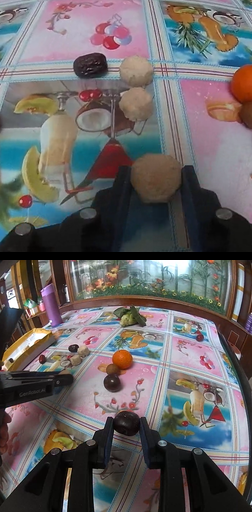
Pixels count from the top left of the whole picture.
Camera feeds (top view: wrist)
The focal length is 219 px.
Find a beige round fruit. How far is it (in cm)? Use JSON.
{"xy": [155, 178], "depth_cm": 11.2}
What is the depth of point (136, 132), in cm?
14.7
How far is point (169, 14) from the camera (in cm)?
24.1
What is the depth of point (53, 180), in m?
0.12
